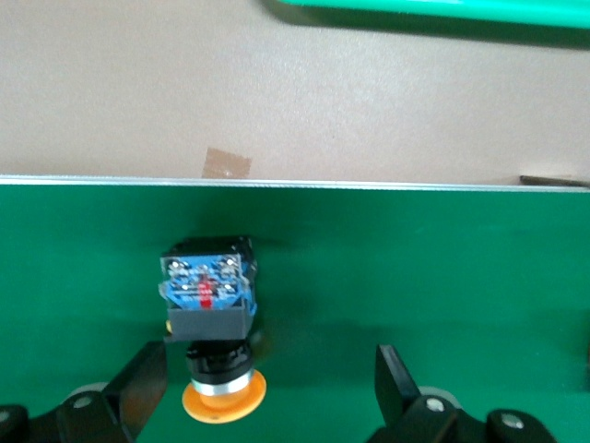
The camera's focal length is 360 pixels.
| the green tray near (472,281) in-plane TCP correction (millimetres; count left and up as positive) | (-93, 32) |
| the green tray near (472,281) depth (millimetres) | 167 |
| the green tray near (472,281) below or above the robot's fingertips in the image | above |
